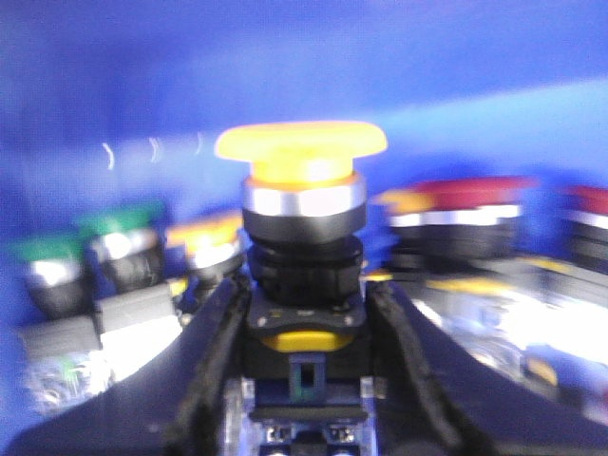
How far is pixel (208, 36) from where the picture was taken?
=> That's 8.4 in.
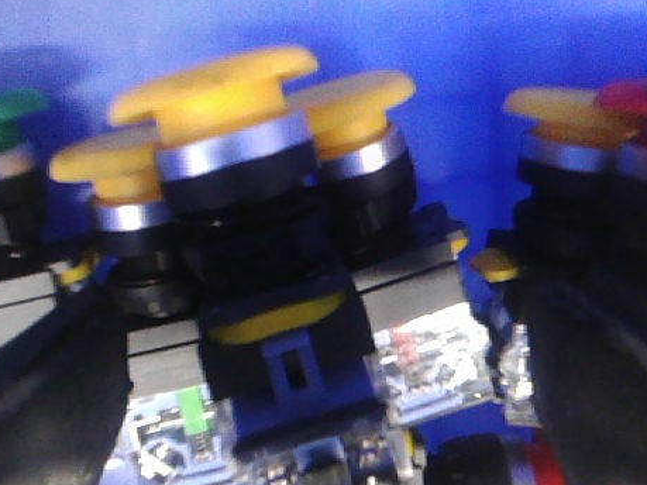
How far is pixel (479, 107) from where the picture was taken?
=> That's 6.4 in.
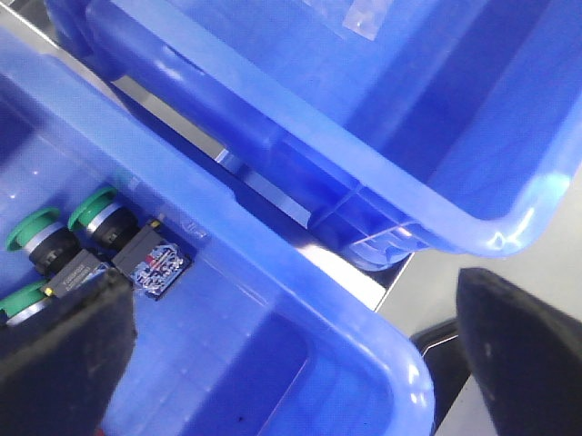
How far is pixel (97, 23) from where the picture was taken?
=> That's 7.8 in.
